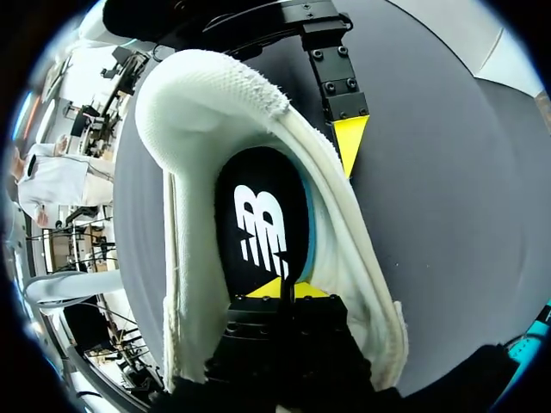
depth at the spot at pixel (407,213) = 11.0 centimetres
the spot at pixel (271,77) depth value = 15.0 centimetres
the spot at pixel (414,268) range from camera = 10.6 centimetres
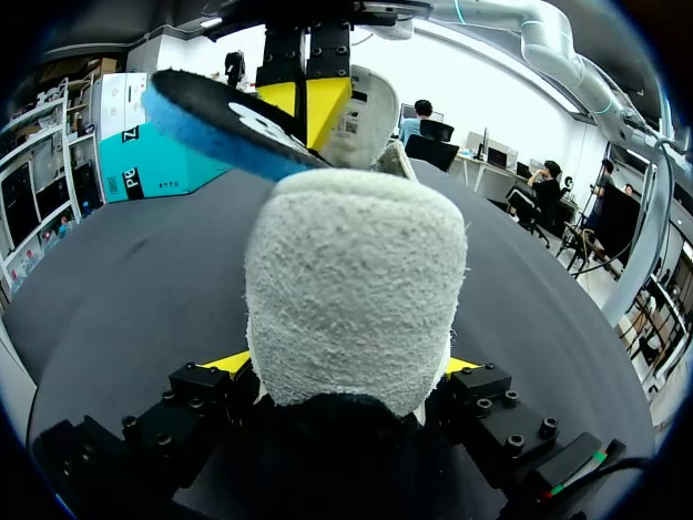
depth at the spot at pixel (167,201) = 32.1 centimetres
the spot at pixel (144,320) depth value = 12.6 centimetres
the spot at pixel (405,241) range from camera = 4.3 centimetres
